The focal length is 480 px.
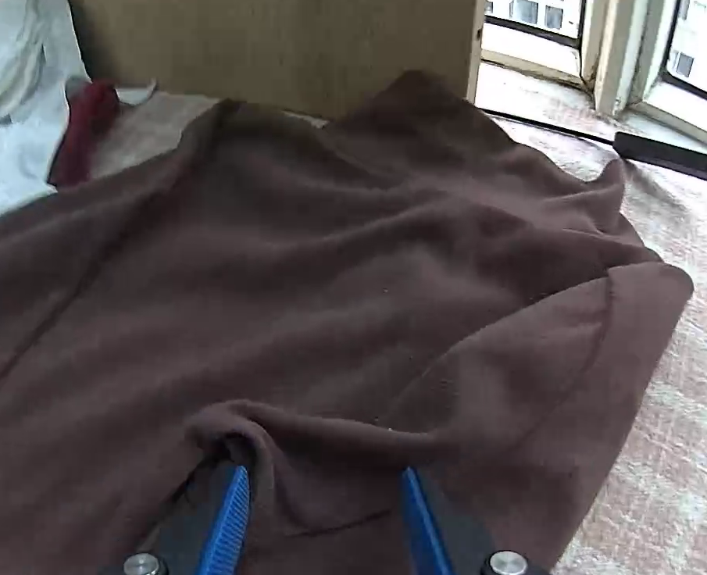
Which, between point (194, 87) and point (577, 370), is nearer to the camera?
point (577, 370)

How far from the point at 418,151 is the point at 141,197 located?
0.155m

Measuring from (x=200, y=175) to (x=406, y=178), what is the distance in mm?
117

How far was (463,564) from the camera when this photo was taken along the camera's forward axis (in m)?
0.073

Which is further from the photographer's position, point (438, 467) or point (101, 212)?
point (101, 212)

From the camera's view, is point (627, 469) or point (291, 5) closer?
point (627, 469)

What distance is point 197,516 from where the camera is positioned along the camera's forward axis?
8.4 centimetres

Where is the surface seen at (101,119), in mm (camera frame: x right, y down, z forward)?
(-189, -136, 318)

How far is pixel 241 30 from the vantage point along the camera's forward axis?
294mm

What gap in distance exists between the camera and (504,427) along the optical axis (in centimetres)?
14.0

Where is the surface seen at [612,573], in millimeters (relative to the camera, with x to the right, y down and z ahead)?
(91, 93, 124)

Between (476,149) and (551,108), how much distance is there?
3.52 inches

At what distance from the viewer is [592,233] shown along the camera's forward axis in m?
0.196

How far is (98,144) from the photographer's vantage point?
311 mm

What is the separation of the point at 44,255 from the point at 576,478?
0.276 metres

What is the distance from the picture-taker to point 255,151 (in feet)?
0.870

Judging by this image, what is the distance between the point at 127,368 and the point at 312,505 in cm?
10.9

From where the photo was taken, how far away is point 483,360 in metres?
0.150

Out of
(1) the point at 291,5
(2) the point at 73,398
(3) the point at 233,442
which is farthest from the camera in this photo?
(1) the point at 291,5

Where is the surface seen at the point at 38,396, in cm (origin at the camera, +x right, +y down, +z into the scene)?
(-14.9, 4.7, 18.7)

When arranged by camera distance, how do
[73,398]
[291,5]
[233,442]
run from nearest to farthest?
[233,442]
[73,398]
[291,5]

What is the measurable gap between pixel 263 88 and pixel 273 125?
68mm

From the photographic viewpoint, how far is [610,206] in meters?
0.213
